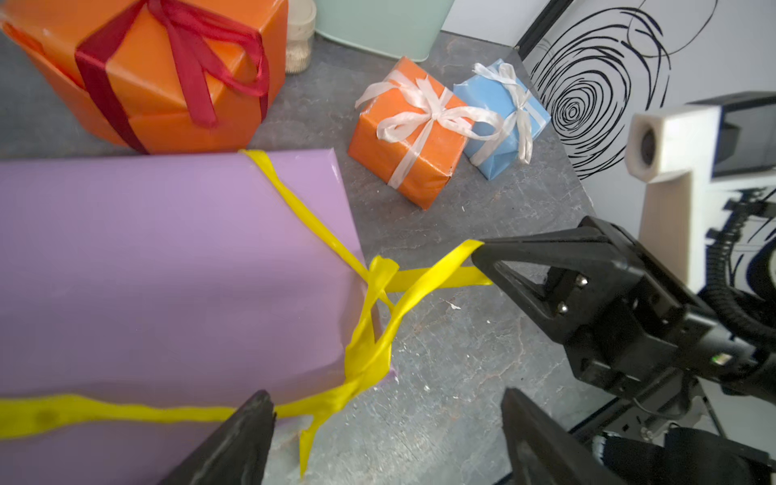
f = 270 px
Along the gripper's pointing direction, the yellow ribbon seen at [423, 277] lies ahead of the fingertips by 3.7 in.
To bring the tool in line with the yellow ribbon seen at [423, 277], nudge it right.
